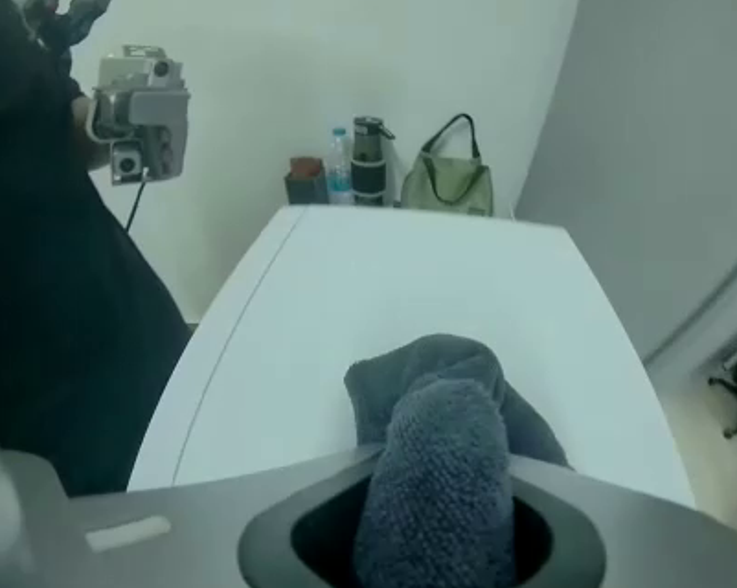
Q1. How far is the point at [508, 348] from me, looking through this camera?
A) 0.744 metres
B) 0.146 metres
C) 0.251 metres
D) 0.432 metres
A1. B) 0.146 metres

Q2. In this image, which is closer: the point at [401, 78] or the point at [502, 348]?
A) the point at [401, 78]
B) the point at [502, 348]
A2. B) the point at [502, 348]

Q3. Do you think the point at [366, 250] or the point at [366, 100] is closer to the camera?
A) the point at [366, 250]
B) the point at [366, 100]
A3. A) the point at [366, 250]

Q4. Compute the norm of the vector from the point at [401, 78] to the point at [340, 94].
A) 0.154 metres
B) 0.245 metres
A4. A) 0.154 metres

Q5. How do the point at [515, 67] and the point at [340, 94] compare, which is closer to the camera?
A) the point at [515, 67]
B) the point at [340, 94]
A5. A) the point at [515, 67]

